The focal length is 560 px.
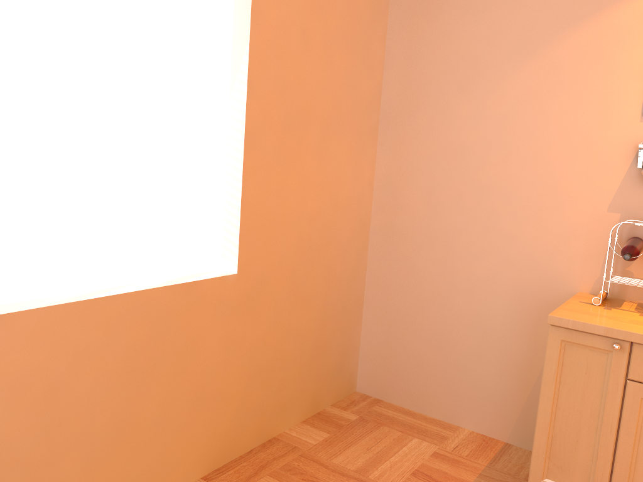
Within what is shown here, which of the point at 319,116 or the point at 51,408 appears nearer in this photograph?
the point at 51,408

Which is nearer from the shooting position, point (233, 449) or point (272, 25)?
point (272, 25)

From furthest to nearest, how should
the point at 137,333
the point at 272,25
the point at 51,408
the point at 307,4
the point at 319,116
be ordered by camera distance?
the point at 319,116, the point at 307,4, the point at 272,25, the point at 137,333, the point at 51,408

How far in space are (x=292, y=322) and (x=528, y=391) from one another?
1.28 m

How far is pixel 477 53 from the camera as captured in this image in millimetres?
2920

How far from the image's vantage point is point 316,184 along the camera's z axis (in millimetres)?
2852

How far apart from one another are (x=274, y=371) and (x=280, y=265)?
1.78 ft

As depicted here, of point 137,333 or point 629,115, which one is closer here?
point 137,333

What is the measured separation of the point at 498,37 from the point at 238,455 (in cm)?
245

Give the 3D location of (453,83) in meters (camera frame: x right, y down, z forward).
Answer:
(0.71, -0.85, 3.01)

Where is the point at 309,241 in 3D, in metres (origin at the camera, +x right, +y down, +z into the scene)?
(-0.06, 0.00, 2.88)

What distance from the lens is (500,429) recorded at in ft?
9.83

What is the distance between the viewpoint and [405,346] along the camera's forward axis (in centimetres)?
329

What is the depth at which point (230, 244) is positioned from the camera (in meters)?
2.47

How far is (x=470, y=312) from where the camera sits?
9.99ft

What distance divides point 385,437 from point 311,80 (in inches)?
73.8

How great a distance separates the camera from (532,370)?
288 cm

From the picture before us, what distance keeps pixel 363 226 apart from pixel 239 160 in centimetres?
111

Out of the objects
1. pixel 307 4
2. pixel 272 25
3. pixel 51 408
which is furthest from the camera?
pixel 307 4

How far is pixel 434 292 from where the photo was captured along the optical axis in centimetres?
316

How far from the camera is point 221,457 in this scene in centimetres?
255

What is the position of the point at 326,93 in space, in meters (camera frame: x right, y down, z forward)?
(0.03, -0.75, 2.82)

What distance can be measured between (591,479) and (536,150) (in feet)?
4.96
